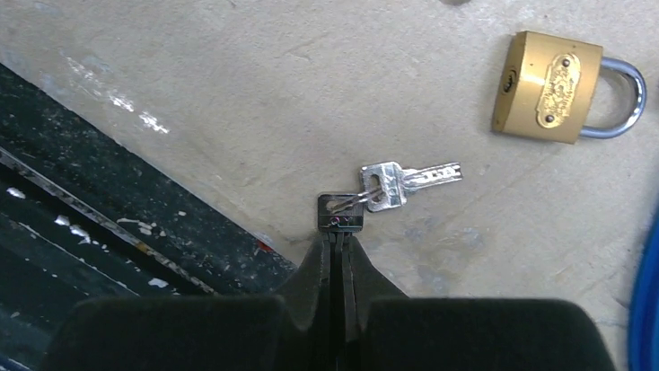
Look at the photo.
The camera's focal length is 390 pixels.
Q: Is the brass padlock at [550, 73] sitting left or right of the key at [400, 182] in the photo?
A: right
Q: quick one: in the image, would the key at [400, 182] go down or up to get to the brass padlock at [550, 73]?
A: up
